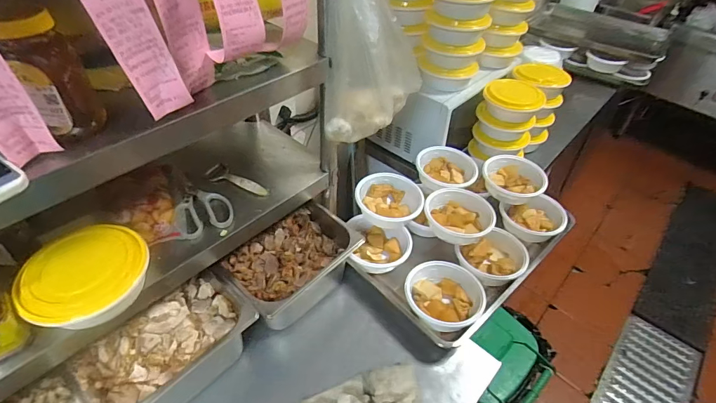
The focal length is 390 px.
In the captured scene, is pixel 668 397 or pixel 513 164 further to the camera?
pixel 668 397

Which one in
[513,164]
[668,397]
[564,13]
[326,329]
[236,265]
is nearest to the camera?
[236,265]

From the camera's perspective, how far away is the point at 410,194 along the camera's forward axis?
1.045 m

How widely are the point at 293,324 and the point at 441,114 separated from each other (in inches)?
27.16

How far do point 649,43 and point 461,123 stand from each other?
1.356 meters

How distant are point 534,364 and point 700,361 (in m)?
1.187

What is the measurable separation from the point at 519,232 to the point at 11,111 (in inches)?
42.90

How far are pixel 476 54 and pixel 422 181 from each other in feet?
1.279

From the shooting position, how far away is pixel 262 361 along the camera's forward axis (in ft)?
2.702

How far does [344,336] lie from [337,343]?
0.78 inches

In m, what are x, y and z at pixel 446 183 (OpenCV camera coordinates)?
(0.243, -0.049, 1.085)

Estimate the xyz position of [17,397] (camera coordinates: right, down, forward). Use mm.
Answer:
(-587, 338, 678)

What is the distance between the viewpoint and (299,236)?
0.878 metres

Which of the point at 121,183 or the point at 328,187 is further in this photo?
the point at 328,187

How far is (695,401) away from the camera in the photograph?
65.40 inches

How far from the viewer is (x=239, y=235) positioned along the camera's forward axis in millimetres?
734

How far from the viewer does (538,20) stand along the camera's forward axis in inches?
85.18

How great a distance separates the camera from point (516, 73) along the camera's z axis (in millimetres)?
1283

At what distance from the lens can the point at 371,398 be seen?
2.339 feet

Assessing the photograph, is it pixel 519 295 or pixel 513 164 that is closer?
pixel 513 164

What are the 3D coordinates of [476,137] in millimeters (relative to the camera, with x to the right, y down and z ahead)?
(379, -206, 1261)

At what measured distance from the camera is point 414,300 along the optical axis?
2.792ft

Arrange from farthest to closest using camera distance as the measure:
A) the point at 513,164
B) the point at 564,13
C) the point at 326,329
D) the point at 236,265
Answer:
1. the point at 564,13
2. the point at 513,164
3. the point at 326,329
4. the point at 236,265
